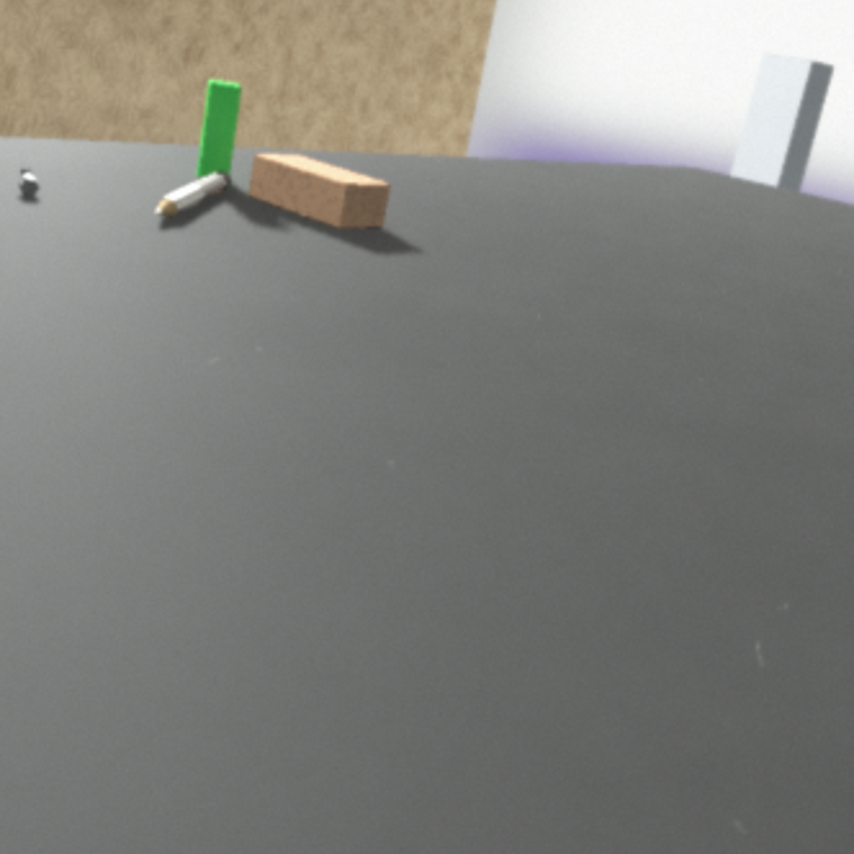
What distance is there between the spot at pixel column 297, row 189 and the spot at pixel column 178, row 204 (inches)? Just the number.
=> 3.1
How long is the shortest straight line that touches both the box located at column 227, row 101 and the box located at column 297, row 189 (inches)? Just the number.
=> 1.2
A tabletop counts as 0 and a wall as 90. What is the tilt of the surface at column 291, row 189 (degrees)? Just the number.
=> 90
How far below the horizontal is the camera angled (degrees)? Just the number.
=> 20
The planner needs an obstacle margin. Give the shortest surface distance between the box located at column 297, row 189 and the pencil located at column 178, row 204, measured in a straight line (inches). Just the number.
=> 0.5
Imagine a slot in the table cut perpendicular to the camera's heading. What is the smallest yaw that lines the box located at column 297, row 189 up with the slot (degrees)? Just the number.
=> 41
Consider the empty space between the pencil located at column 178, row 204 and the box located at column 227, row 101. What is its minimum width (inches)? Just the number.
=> 0.7
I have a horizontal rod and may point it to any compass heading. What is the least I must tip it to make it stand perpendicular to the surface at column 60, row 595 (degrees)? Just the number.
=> 90
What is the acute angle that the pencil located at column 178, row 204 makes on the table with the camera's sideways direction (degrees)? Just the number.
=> 86
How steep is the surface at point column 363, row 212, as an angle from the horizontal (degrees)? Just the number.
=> 89
